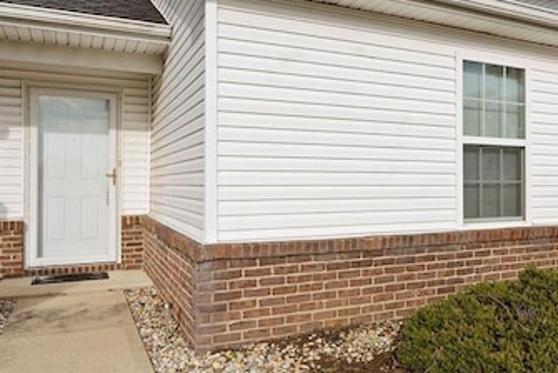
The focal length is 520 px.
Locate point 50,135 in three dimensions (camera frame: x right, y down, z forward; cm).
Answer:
(-286, -63, 693)

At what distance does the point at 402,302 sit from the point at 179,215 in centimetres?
232

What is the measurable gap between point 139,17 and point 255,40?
2.05 meters

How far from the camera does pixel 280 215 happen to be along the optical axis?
4.36 meters

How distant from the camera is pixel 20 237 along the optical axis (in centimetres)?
669

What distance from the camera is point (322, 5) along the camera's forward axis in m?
4.54

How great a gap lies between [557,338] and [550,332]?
65 millimetres

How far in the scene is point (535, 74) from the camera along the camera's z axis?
5498 millimetres

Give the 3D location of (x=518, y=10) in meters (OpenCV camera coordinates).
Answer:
(2.36, -1.72, 4.92)

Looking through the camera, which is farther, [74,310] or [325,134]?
[74,310]

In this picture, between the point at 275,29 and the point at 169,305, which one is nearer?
the point at 275,29

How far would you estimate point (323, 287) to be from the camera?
14.6 feet

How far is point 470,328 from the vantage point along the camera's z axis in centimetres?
321

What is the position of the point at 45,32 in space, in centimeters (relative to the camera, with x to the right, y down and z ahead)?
(-228, -152, 548)

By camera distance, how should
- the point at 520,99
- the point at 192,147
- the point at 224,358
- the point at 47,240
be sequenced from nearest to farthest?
1. the point at 224,358
2. the point at 192,147
3. the point at 520,99
4. the point at 47,240

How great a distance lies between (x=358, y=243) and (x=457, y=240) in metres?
1.15

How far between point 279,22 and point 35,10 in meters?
2.48

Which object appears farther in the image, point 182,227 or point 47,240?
point 47,240

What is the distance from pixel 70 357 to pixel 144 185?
342 centimetres

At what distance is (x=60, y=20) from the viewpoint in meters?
5.35

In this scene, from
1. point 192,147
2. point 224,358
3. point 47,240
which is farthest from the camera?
point 47,240

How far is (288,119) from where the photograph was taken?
4400mm

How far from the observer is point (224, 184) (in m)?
4.17
